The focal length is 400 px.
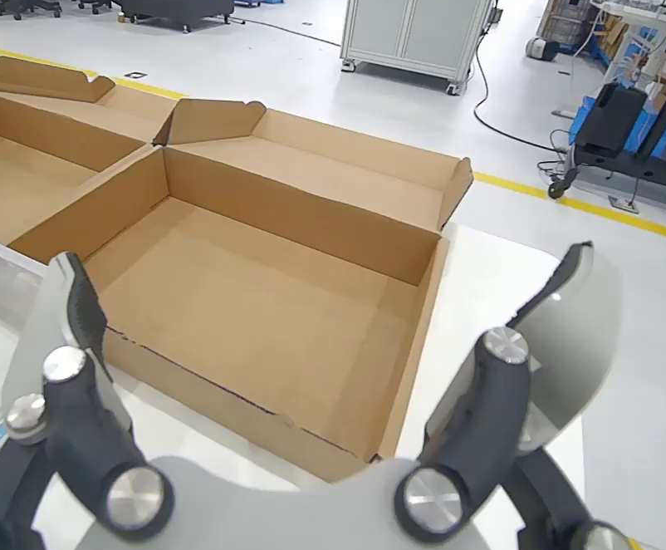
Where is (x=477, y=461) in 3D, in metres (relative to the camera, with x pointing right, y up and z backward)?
(0.024, -0.032, -0.073)

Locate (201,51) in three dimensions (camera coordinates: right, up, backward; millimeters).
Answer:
(-1014, 1682, -2747)

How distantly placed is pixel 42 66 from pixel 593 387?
0.769 meters

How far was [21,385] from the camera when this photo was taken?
0.269 feet

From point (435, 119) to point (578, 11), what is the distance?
2924 mm

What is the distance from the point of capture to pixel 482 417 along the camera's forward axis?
79 mm

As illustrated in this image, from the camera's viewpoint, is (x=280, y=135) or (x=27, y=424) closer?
(x=27, y=424)

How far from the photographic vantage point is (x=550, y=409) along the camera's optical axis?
9.3 centimetres

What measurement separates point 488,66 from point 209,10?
2537mm

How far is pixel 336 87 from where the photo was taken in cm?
249.2

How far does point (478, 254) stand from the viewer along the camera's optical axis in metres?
0.475

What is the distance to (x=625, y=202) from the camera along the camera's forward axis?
1.897 metres

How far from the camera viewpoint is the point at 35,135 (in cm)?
47.9

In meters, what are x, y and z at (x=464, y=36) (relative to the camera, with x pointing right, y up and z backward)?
(0.818, 1.485, -2.352)

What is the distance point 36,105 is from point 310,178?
1.244 ft

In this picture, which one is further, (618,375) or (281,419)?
(618,375)

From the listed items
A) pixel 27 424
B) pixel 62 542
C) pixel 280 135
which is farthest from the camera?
pixel 280 135

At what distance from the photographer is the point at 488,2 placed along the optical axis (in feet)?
7.112

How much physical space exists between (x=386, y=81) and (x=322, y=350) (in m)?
2.783

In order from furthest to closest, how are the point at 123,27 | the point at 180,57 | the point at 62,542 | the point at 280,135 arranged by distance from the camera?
the point at 123,27 > the point at 180,57 > the point at 280,135 > the point at 62,542

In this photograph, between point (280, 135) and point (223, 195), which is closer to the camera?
point (223, 195)

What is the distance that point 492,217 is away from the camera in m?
1.636

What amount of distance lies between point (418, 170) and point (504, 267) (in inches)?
7.43
